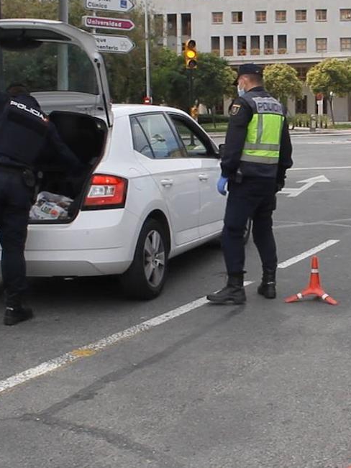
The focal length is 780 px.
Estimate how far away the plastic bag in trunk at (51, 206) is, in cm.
623.4
